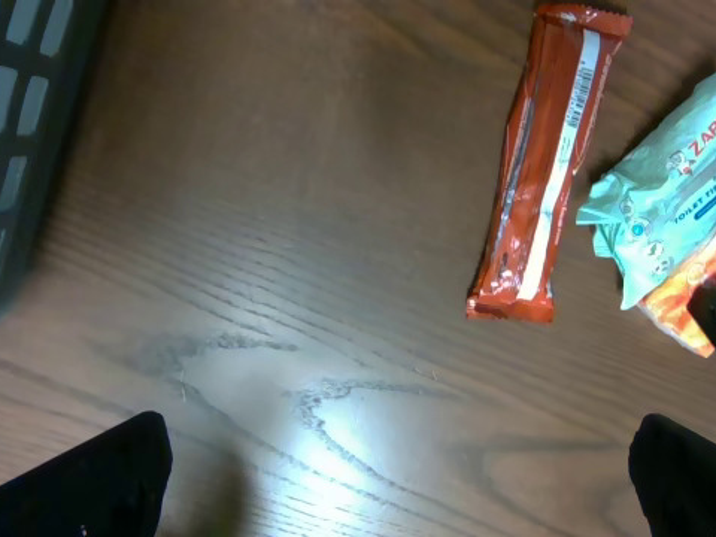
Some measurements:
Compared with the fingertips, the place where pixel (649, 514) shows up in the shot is lower.
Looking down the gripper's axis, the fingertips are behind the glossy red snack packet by 21.2 centimetres.
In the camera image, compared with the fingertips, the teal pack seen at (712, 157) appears higher.
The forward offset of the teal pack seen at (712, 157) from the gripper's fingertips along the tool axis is 18.3 centimetres.
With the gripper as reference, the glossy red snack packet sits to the right.
